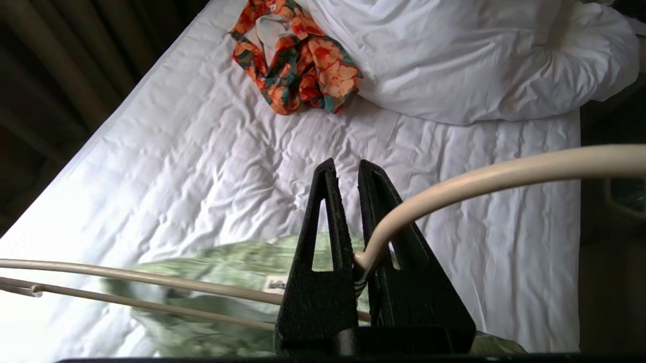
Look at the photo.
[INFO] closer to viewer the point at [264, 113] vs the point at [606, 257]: the point at [264, 113]
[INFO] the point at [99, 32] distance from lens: 128.7 cm
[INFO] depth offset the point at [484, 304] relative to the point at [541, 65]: -15.0 cm
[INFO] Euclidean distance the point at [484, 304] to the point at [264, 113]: 67.2 cm
